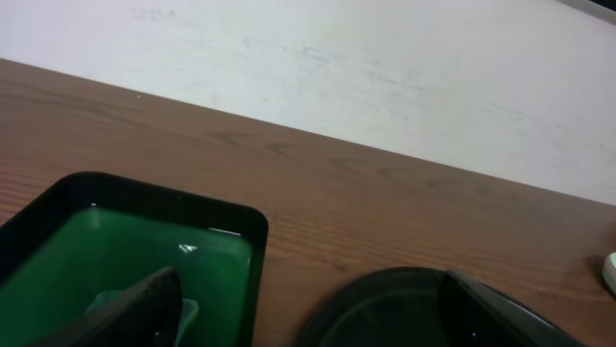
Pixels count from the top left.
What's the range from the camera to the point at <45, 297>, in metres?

0.222 m.

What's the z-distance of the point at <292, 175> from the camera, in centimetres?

47.2 cm.

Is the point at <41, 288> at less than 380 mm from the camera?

Yes.

